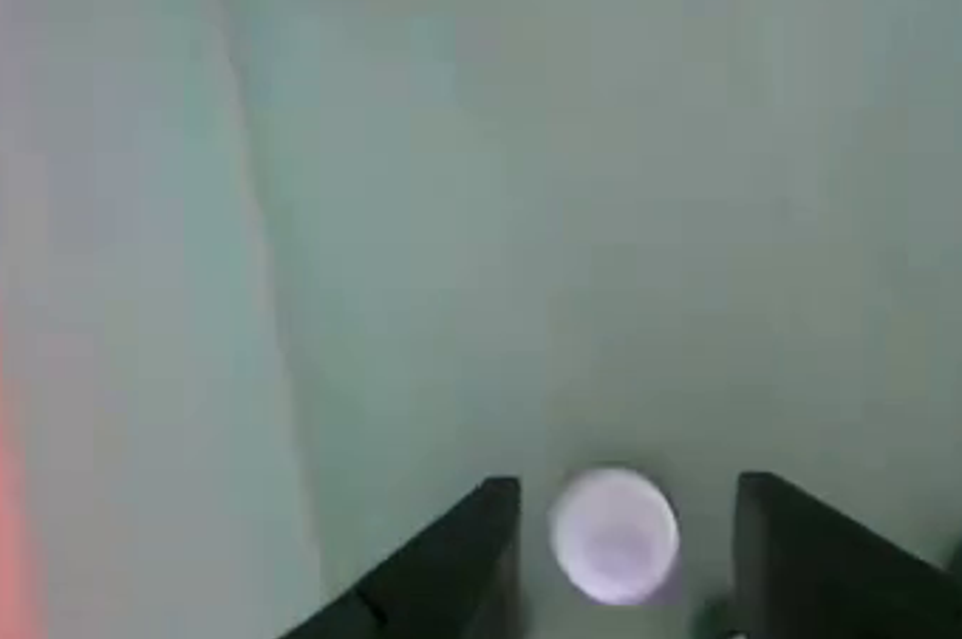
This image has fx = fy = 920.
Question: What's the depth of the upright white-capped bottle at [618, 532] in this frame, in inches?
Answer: around 5.4 inches

